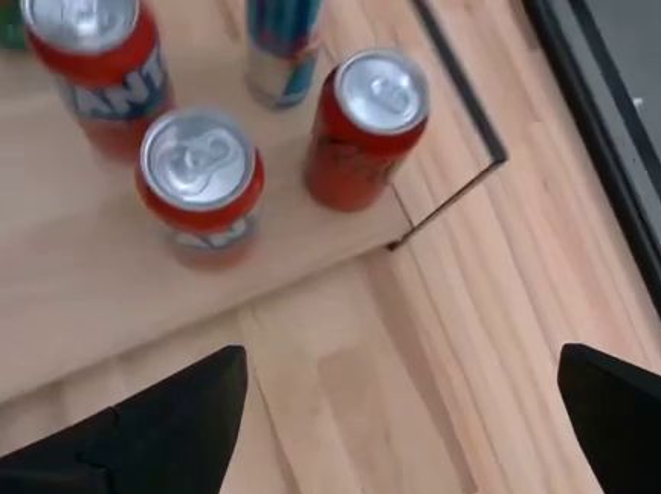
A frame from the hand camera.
Suppose the gripper picks items starting from the bottom of the frame and working up. Which of the blue can at [283, 52] or the silver-topped can at [202, 168] does it pick second?
the blue can
I want to add a text label beside the blue can at [283, 52] on its side away from the gripper. Should it go to the left or right of the blue can at [283, 52]?
left
If the red can at [374, 101] were pushed sideways until it fit snugly against the silver-topped can at [202, 168], which way would it travel in the photo, left or right?
left
Slicing the image top to bottom at a point between the red can at [374, 101] and the silver-topped can at [202, 168], would the red can at [374, 101] be in the left or right half?
right
